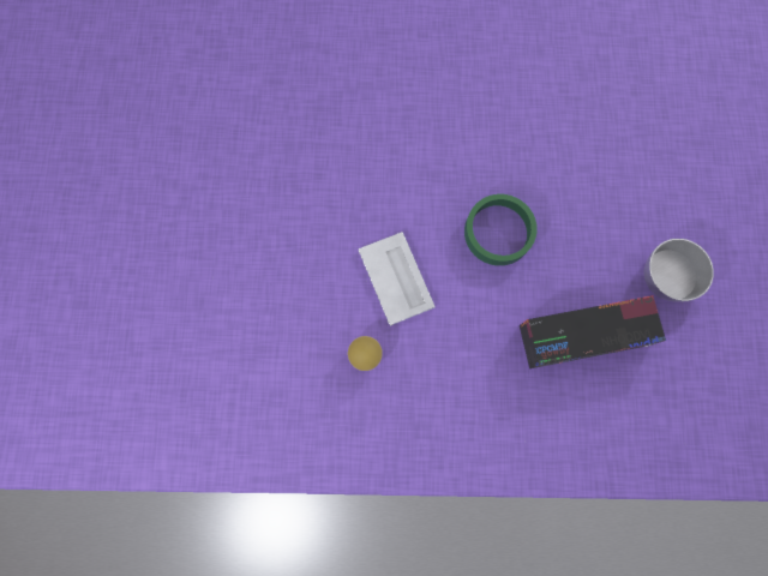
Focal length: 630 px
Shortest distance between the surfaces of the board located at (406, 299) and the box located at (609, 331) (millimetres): 110
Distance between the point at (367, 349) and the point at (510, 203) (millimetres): 272
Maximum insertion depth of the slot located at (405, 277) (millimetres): 5
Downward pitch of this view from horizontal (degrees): 77
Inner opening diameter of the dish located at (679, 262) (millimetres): 78
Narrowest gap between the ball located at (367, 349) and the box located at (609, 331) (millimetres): 179
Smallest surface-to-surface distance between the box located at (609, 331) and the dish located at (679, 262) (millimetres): 19
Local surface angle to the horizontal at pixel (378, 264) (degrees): 0
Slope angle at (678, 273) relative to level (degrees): 0
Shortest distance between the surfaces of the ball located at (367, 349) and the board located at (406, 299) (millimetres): 30
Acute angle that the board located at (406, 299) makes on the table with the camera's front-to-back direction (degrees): 27
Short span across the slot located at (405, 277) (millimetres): 21
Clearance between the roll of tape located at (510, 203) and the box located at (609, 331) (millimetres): 81
